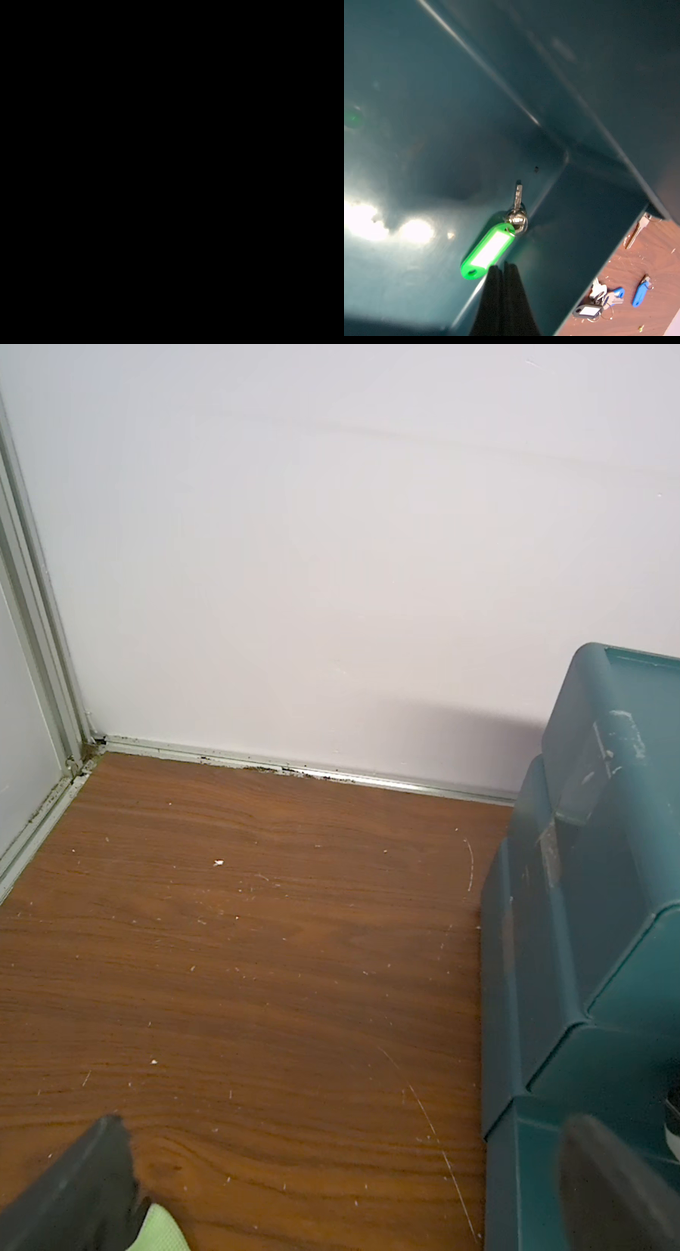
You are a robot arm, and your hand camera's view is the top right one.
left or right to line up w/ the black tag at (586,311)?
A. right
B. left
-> A
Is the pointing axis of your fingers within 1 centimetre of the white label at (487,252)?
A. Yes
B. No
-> B
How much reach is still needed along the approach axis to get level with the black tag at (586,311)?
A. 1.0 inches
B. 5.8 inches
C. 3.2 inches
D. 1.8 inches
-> C
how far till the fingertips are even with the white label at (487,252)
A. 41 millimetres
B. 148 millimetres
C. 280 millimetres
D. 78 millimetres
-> A
